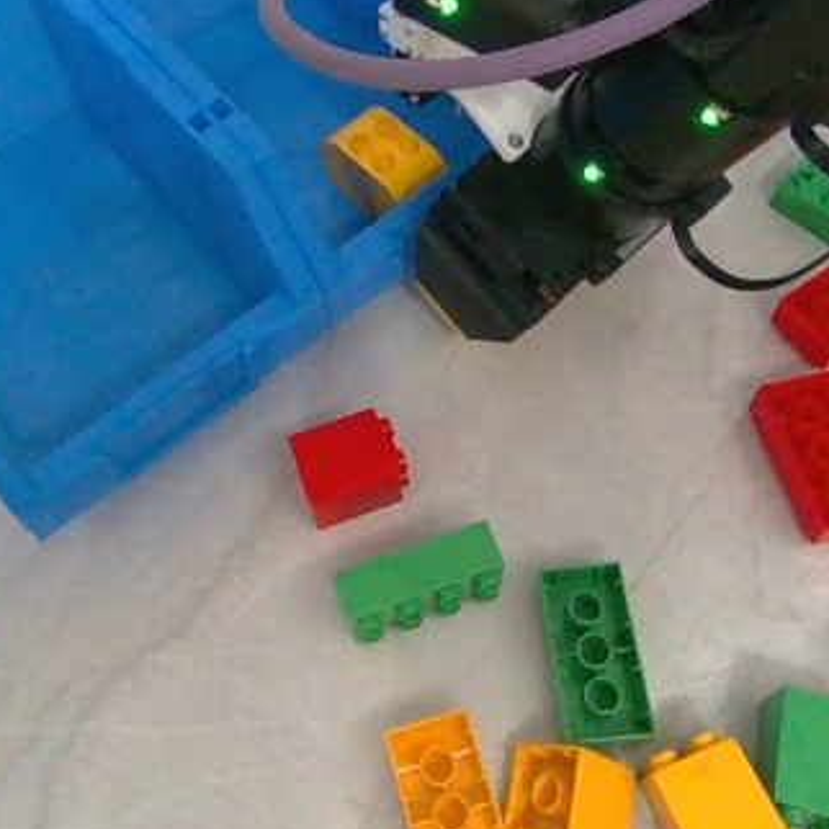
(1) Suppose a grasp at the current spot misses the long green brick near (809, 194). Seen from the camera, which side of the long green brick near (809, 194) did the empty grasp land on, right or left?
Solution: left
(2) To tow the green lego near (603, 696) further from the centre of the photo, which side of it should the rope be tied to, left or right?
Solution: right
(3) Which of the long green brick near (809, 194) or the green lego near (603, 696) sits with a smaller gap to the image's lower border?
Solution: the green lego
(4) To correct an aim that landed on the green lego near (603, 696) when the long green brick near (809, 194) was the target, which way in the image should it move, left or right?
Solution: right
